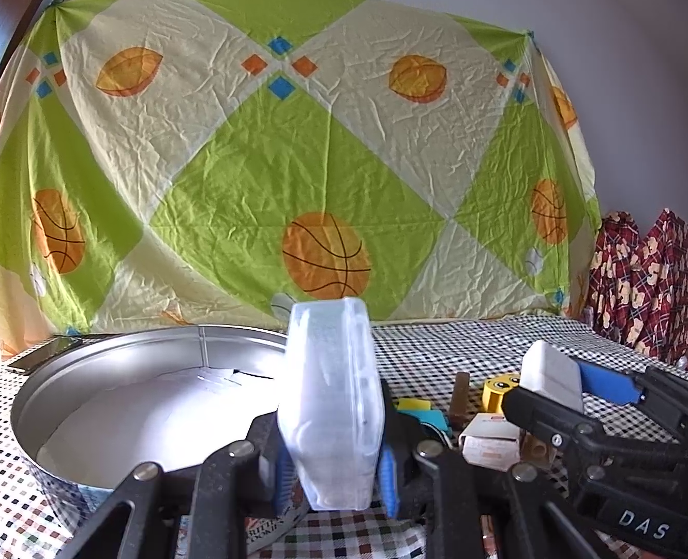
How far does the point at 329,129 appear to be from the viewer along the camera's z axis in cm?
50.5

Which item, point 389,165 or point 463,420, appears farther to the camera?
point 389,165

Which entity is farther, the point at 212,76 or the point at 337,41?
the point at 337,41

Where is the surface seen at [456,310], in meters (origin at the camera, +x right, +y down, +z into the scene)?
(0.231, 0.060, 0.618)

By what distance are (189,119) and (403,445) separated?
0.557 metres

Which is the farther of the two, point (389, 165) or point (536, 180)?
point (536, 180)

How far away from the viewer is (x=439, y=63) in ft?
1.781

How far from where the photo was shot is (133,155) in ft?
1.393

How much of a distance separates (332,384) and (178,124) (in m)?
0.539

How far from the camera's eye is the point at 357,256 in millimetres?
549

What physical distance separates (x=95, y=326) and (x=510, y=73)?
1.057 metres

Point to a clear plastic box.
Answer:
[331, 410]

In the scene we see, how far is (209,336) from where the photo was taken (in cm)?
33.6

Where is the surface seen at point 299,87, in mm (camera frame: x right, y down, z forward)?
(-75, -341, 483)

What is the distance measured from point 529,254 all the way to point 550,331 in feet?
0.621

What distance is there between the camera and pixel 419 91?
1.767 feet

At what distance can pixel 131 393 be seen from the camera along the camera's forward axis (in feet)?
0.876

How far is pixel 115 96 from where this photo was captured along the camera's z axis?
39.1 cm
